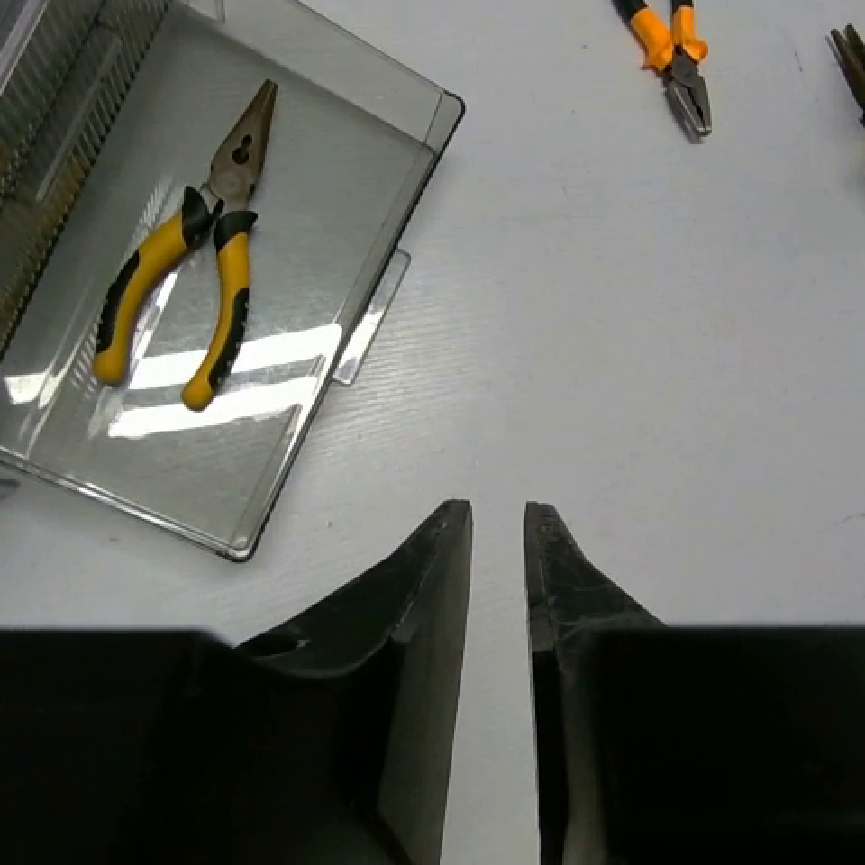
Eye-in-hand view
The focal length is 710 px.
Distance between end-effector fingertips and the pulled-out drawer near (339, 200)?
A. 10.8 in B. 5.1 in C. 2.4 in D. 22.7 in
=> A. 10.8 in
